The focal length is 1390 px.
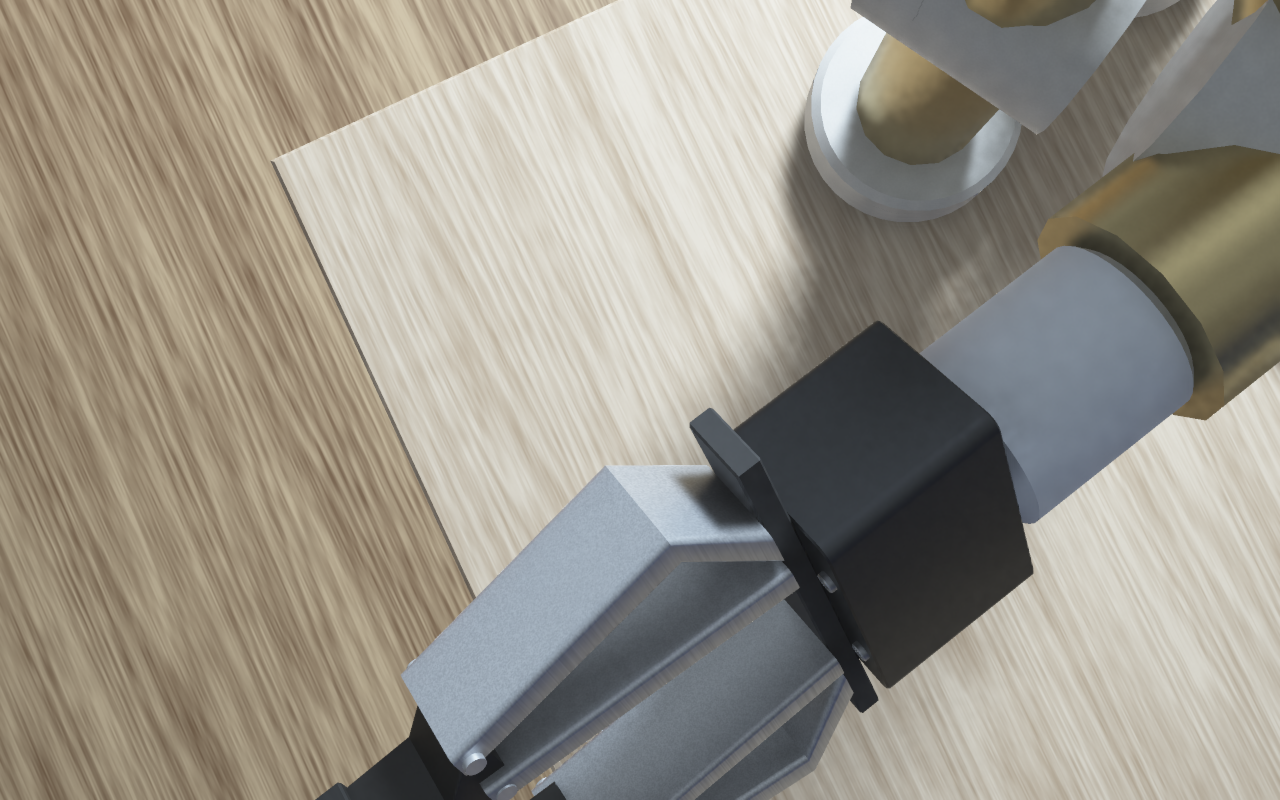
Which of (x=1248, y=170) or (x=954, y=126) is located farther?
(x=954, y=126)

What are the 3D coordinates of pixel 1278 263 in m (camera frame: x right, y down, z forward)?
(0.136, -0.029, 0.297)

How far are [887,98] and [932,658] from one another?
0.267 meters

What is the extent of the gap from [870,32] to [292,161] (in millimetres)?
288

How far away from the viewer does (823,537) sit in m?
0.278

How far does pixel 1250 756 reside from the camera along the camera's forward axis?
66.9 centimetres

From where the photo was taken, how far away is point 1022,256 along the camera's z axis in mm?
686

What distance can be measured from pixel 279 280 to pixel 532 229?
1020 mm

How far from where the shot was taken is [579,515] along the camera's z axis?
272 millimetres

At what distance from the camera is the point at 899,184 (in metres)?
0.653

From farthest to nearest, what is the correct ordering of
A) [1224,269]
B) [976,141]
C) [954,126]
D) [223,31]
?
[223,31] → [976,141] → [954,126] → [1224,269]

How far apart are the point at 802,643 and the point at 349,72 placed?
1453mm

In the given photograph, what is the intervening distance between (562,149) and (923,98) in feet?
0.651

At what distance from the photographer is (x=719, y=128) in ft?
2.265

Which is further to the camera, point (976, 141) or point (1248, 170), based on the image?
point (976, 141)

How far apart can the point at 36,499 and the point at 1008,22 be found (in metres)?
1.435

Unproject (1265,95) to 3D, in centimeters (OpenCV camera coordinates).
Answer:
(13.4, -6.5, 29.8)

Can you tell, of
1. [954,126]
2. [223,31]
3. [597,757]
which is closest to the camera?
[597,757]

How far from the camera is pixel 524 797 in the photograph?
5.226 ft

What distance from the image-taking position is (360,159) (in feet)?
2.260

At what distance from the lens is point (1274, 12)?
0.295 meters

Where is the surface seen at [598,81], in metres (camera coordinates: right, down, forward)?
(-0.021, -0.158, 0.692)
